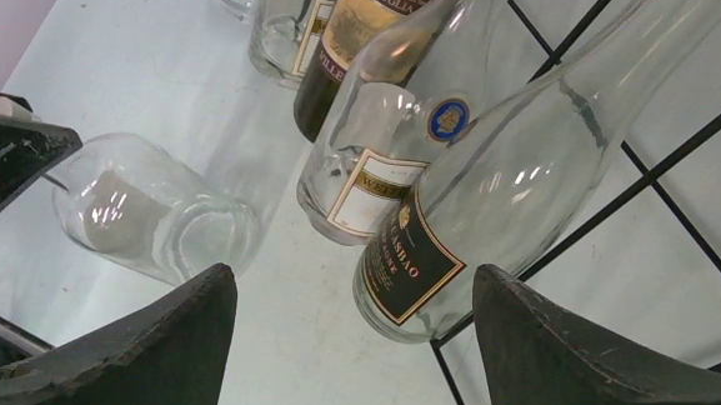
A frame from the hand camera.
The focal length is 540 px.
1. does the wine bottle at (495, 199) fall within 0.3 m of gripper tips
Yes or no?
Yes.
